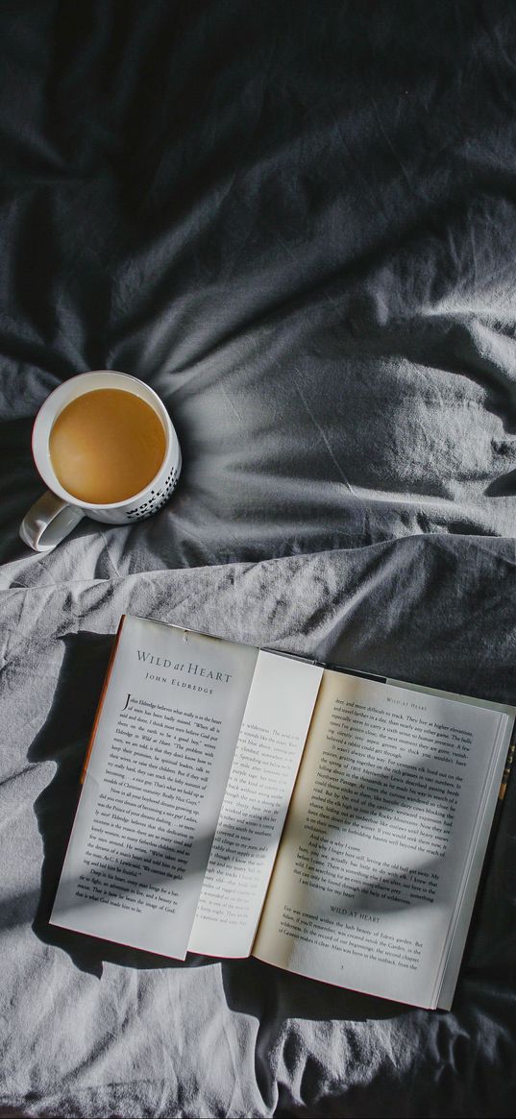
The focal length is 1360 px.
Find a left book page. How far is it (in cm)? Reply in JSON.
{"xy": [155, 787], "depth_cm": 88.7}
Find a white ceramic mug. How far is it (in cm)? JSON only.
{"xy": [65, 503], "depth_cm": 91.1}
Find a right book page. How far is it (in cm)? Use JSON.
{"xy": [384, 839], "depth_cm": 88.5}
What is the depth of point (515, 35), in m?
0.922
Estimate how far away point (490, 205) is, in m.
0.930
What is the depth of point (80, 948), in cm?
88.6
